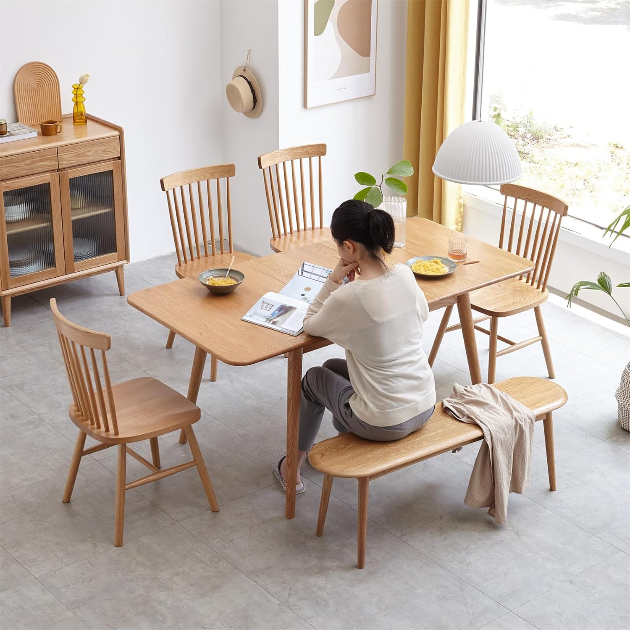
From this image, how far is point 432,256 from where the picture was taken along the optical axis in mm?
3725

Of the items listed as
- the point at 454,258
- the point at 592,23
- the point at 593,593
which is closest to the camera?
the point at 593,593

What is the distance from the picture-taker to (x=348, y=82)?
5.25 metres

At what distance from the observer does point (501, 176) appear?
332cm

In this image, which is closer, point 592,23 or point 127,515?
point 127,515

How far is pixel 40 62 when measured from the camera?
4.70 m

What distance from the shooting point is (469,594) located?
288 centimetres

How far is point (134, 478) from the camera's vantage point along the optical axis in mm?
3461

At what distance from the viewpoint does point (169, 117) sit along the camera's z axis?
532 centimetres

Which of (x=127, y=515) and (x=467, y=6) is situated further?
(x=467, y=6)

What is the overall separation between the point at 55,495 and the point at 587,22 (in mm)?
3712

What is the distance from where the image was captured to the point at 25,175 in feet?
14.5

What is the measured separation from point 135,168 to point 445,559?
324 centimetres

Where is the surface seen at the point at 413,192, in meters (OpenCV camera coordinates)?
(0.65, -0.81, 5.73)

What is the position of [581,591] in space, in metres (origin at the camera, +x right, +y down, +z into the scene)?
(0.89, 0.92, 2.90)

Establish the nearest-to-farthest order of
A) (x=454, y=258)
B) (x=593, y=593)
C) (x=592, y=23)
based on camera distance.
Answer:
(x=593, y=593), (x=454, y=258), (x=592, y=23)

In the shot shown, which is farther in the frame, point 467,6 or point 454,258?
point 467,6

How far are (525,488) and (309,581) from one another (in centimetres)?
90

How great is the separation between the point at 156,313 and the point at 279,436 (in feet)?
2.87

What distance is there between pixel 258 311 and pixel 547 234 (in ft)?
7.55

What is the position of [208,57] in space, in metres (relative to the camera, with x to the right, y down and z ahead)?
(-0.65, -1.59, 5.36)

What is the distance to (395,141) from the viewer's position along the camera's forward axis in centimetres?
570

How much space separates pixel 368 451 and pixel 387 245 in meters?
0.70
